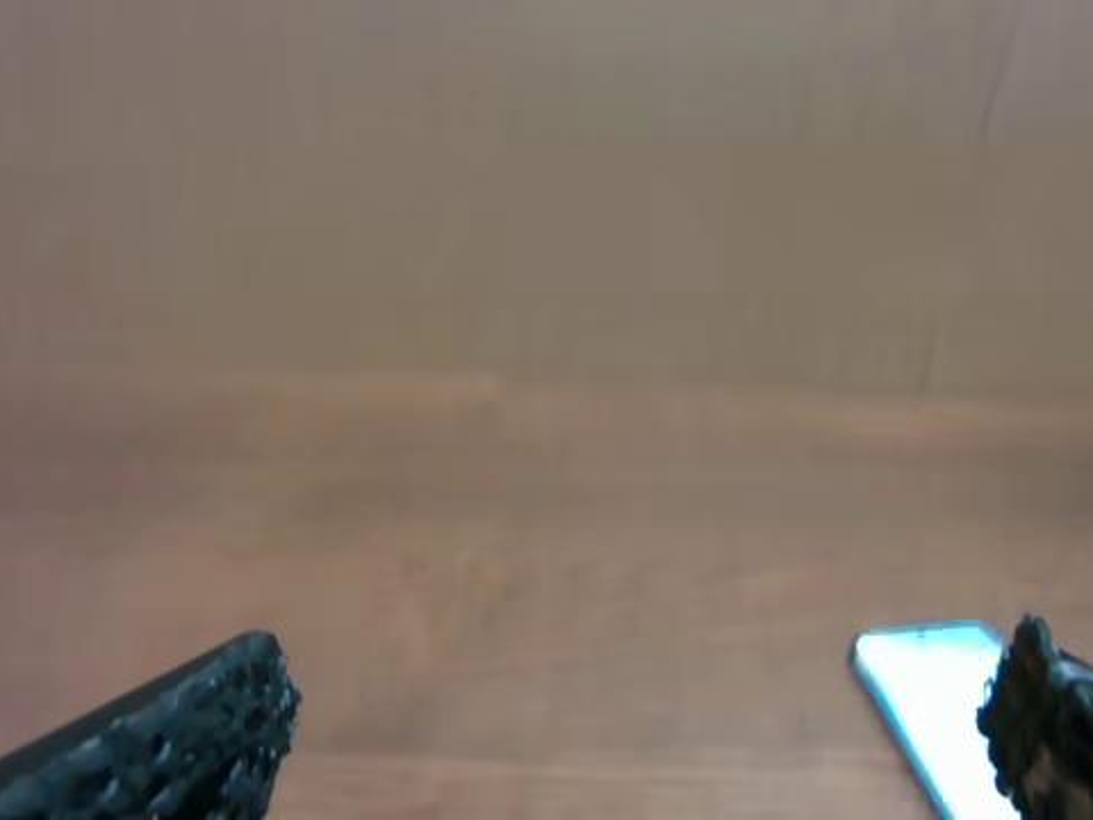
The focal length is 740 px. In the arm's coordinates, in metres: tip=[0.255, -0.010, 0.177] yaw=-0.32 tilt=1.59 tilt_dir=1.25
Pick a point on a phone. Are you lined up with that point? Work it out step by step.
Phone: pixel (925, 691)
Spot straight below the gripper: below the picture
Offset right in the picture ≈ 0.142 m
Offset up in the picture ≈ 0.180 m
Picture right, in the arm's axes = (cos(yaw), sin(yaw)) = (cos(-0.32), sin(-0.32)) = (0.949, -0.315)
Picture up, in the arm's axes = (-sin(yaw), cos(yaw)) = (0.315, 0.949)
Move = offset right * picture right + offset up * picture up = 0.142 * (0.949, -0.315) + 0.180 * (0.315, 0.949) = (0.191, 0.126) m
New position = tip + move = (0.255, -0.010) + (0.191, 0.126) = (0.446, 0.116) m
Distance to move = sqrt(0.191^2 + 0.126^2) = 0.229 m
Lined up (within 0.02 m)? 0.229 >= 0.02, so no
